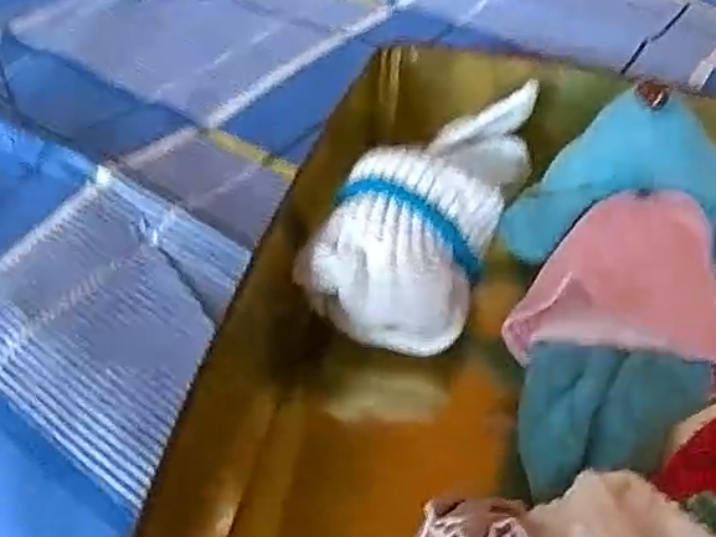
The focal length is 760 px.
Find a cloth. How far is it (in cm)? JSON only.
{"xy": [393, 264], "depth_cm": 21.4}
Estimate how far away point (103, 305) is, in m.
0.24
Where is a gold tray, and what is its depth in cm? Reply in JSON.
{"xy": [304, 460], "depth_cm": 21.3}
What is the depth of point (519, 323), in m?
0.21
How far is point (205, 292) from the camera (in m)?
0.25
